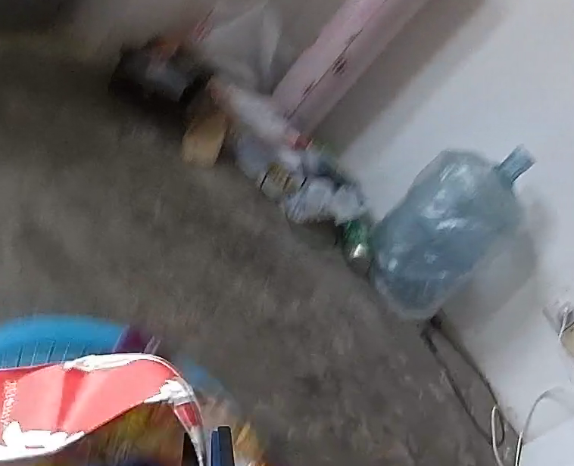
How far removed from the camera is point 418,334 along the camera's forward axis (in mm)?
1100

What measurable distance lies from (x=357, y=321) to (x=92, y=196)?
57.8 cm

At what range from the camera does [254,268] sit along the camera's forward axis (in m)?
0.847

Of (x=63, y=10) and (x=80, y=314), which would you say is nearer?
(x=80, y=314)

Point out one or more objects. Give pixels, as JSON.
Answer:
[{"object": "snack bag", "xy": [49, 420]}]

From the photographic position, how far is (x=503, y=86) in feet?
3.727

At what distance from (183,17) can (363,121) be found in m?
0.587

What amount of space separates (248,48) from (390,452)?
104.2 centimetres

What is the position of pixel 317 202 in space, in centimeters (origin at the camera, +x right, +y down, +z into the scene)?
(7.0, -7.0, 105.6)

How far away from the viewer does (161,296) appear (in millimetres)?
656

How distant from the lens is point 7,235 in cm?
55.5

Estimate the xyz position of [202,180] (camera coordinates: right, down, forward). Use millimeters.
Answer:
(-170, -111, 948)

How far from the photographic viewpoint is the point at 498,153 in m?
1.166

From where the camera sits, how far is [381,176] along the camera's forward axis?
1.363m

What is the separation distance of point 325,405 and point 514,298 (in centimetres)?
73.4

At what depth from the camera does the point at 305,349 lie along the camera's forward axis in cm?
77.9

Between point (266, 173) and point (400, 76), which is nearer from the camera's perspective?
point (266, 173)
